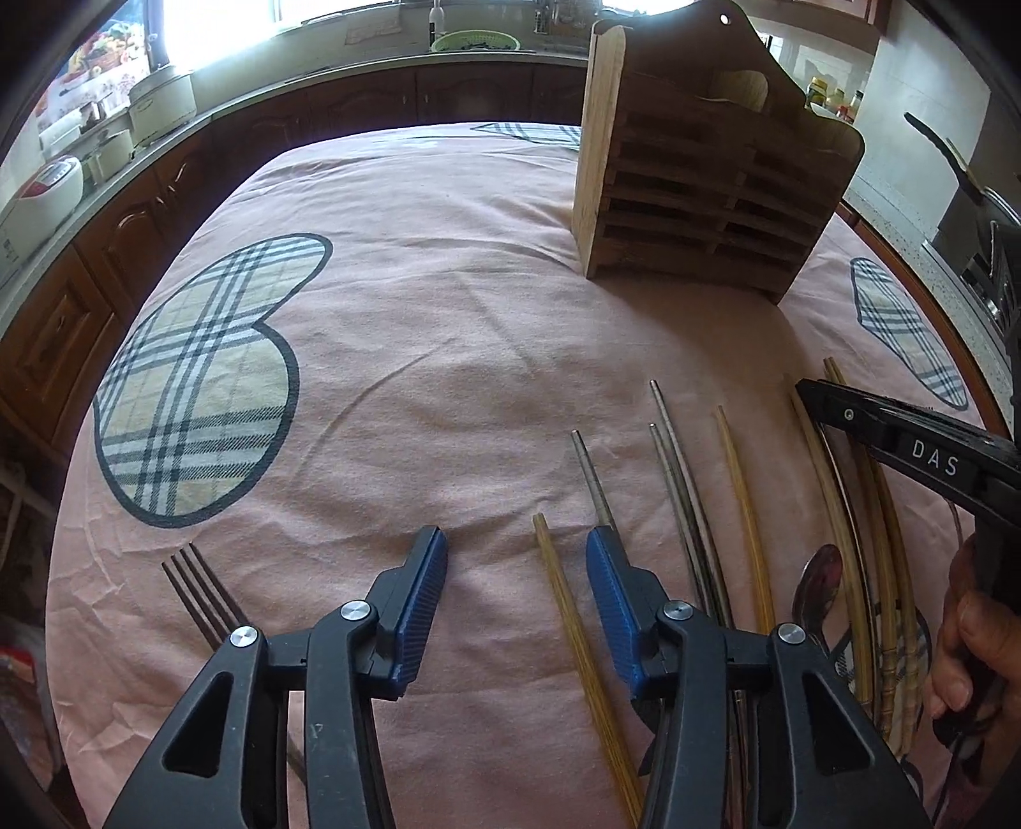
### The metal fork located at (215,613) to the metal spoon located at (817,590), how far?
8.6 inches

